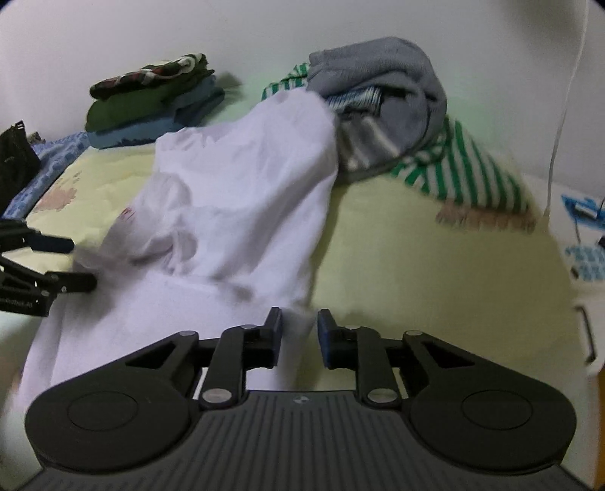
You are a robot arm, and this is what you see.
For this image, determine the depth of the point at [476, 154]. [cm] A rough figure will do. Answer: 27
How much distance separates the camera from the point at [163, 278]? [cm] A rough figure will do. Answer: 20
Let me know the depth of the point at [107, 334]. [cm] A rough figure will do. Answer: 17
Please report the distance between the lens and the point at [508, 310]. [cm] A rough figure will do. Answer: 18
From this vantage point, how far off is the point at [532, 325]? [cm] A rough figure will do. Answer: 17
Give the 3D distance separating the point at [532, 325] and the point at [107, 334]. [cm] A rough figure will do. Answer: 34
